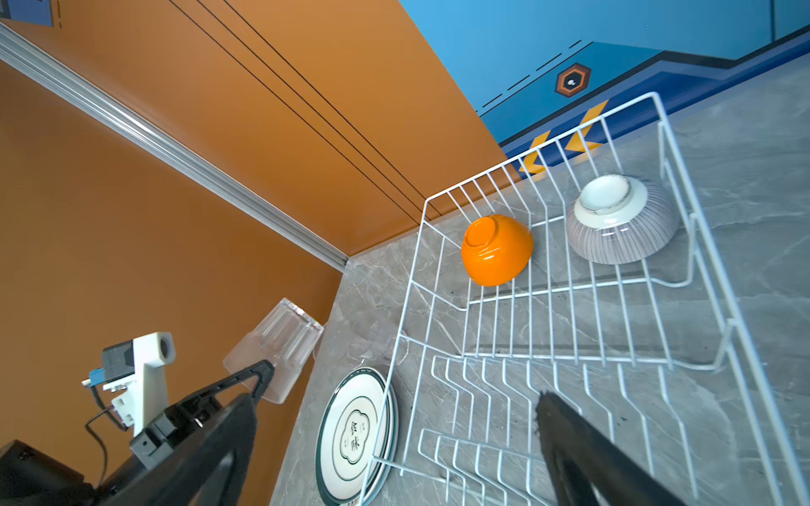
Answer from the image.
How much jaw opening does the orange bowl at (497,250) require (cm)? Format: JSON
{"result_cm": 10.5}

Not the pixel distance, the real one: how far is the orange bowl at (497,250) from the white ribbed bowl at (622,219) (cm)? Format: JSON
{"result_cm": 14.9}

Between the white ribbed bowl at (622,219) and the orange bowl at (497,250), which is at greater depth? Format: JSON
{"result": "orange bowl"}

